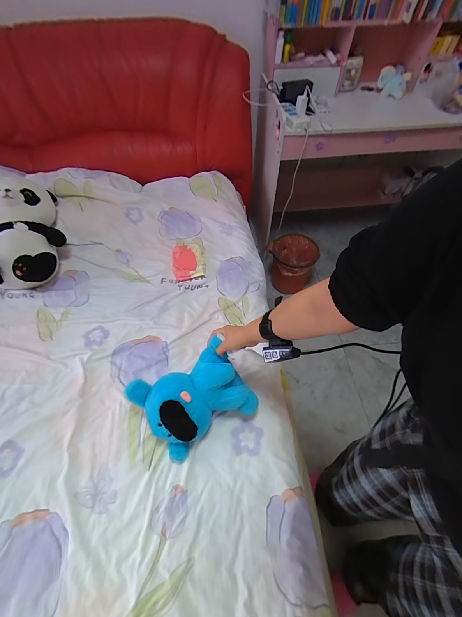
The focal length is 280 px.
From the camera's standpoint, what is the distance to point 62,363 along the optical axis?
0.826 metres

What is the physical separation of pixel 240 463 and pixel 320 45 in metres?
1.531

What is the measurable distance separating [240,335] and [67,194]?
1.064 meters

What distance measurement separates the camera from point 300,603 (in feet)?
1.744

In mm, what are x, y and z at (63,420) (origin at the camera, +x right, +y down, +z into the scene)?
(-441, 294, 730)

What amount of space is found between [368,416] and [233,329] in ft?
2.877

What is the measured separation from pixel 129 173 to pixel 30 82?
454mm

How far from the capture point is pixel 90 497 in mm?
639

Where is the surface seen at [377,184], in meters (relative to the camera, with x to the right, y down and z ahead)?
(0.861, -0.726, 1.629)

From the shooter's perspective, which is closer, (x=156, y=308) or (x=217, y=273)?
(x=156, y=308)

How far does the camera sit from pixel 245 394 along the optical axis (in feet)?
2.207

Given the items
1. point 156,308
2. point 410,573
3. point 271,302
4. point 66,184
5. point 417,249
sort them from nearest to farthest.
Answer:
point 417,249 < point 410,573 < point 156,308 < point 66,184 < point 271,302

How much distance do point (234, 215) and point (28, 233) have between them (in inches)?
29.64

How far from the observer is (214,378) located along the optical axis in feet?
2.141

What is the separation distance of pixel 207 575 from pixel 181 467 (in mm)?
206

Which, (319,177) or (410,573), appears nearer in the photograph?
(410,573)

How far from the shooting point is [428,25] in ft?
3.681

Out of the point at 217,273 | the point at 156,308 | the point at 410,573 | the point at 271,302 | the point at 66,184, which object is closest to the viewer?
the point at 410,573

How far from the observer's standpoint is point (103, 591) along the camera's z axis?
0.552 m

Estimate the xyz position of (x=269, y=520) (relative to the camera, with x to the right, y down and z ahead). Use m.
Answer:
(0.084, 0.465, 0.608)

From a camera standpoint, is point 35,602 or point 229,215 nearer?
point 35,602

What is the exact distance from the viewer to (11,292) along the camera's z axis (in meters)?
0.961

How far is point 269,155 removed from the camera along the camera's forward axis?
67.19 inches
